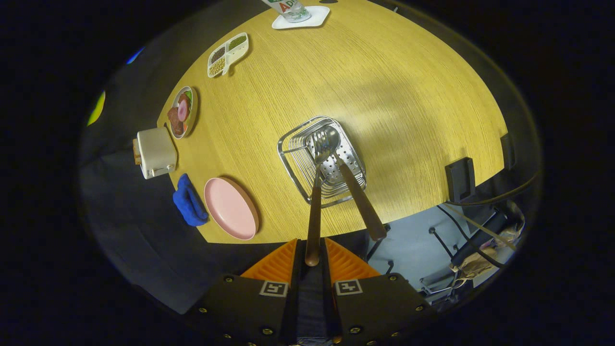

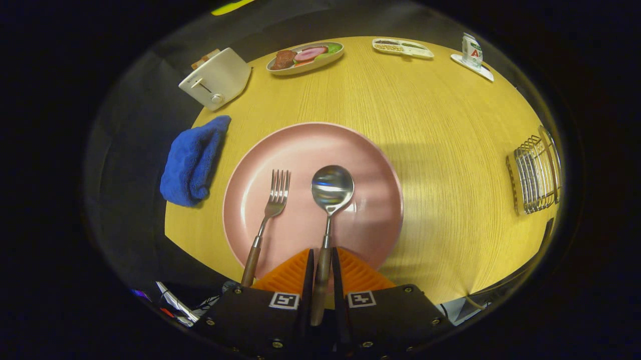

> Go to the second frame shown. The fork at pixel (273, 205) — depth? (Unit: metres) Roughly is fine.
0.18
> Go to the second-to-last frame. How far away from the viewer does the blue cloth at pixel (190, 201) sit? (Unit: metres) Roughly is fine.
0.41
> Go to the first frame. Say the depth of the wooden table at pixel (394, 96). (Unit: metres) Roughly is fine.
0.19
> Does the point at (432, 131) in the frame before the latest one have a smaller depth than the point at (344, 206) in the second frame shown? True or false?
false
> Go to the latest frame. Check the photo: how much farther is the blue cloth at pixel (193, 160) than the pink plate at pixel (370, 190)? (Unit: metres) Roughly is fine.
0.04
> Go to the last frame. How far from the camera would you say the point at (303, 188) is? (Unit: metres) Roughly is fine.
0.18
